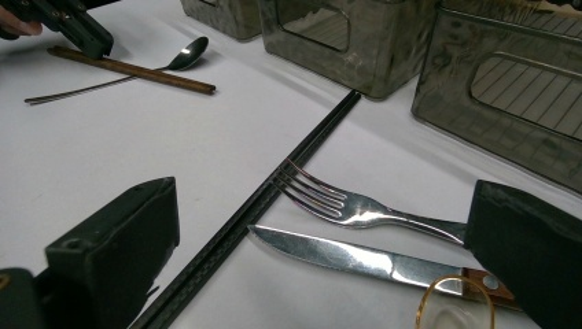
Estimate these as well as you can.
the spot at x=345, y=122 z distance from camera (metres): 0.224
the spot at x=494, y=178 z distance from camera (metres): 0.177
the spot at x=153, y=143 z distance from camera (metres): 0.230
the spot at x=265, y=273 z distance from camera (metres): 0.150
the spot at x=44, y=202 z distance from camera (metres): 0.199
the spot at x=214, y=124 z distance from camera (metres): 0.238
the spot at x=214, y=124 ↔ the spot at x=345, y=122 distance (metres): 0.102
sensor-to-spot at x=286, y=84 distance (metres): 0.267
